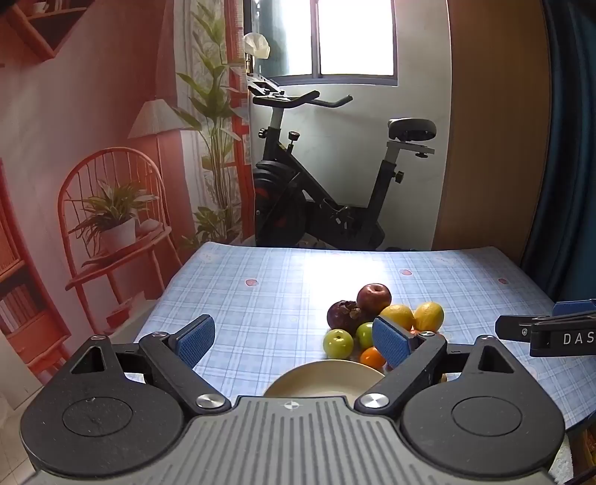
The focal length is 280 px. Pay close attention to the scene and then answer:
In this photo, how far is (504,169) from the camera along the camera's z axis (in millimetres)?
591

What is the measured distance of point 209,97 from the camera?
3.123ft

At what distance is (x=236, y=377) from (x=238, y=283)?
24.5 cm

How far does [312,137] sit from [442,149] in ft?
2.348

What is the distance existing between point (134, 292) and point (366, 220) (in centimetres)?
100.4

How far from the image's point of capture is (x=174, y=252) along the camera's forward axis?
101.8cm

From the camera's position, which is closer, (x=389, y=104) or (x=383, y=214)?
(x=389, y=104)

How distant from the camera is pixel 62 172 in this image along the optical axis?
556mm

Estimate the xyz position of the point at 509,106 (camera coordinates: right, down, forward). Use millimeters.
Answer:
(595, -401, 502)

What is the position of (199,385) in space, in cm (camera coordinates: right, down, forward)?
(-2.4, 3.5, 6.6)

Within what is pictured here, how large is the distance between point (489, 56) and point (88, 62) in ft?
3.692

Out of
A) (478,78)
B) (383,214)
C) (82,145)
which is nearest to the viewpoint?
(478,78)

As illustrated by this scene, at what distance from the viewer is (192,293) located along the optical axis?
56.3cm

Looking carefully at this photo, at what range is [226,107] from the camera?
1.042 m

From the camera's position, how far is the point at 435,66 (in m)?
1.014

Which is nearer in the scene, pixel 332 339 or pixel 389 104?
pixel 332 339

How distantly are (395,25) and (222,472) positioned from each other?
164.1 cm

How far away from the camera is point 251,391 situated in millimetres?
363

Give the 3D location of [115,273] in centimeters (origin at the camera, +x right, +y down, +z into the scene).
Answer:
(-59.3, 6.7, 80.2)

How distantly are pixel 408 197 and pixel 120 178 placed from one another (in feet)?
4.332

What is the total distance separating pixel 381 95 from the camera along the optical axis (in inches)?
46.46

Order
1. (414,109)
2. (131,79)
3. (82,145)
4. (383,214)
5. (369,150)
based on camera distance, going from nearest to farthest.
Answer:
(82,145) → (131,79) → (414,109) → (369,150) → (383,214)

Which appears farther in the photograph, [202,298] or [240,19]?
[240,19]
